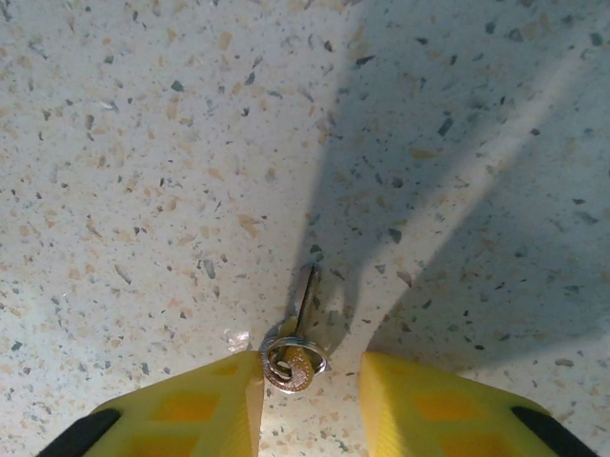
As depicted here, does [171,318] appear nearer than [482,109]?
No

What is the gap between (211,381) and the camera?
7.5 cm

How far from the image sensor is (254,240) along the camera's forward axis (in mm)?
89

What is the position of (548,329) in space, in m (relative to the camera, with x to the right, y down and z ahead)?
(0.051, 0.021, 0.078)

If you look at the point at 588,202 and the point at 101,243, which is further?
the point at 101,243

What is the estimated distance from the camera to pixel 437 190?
2.99 inches

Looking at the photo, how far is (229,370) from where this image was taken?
8.0cm

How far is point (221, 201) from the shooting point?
3.47 inches

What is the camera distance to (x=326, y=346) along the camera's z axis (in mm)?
92

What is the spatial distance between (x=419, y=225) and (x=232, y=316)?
5.2 cm

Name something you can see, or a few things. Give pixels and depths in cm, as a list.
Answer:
- key (303, 290): 8.8 cm

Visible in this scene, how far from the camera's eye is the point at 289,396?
10.0cm

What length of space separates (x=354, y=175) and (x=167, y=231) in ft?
0.161

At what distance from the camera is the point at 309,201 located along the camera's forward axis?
83 mm

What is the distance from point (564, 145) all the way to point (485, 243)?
0.023 metres

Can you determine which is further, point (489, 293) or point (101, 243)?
point (101, 243)

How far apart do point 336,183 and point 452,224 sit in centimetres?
2.5

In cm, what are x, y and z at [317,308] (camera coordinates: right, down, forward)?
(0.3, 1.8, 9.0)
